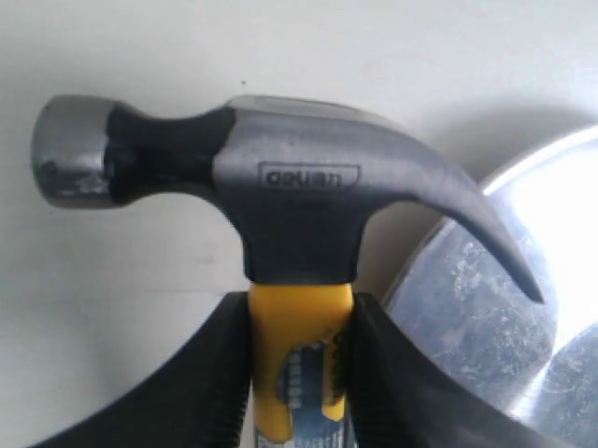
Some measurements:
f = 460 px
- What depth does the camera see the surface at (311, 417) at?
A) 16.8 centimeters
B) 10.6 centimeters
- B) 10.6 centimeters
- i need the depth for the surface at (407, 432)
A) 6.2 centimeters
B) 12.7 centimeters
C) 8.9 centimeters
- A) 6.2 centimeters
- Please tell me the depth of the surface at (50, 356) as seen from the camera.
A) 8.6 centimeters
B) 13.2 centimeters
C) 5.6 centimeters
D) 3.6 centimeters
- B) 13.2 centimeters
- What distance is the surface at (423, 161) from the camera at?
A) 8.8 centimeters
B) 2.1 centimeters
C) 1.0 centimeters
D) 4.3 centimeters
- A) 8.8 centimeters
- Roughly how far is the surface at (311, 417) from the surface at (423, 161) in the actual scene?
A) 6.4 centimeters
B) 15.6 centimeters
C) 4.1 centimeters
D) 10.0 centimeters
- A) 6.4 centimeters
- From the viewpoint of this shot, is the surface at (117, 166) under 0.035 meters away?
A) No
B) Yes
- A) No
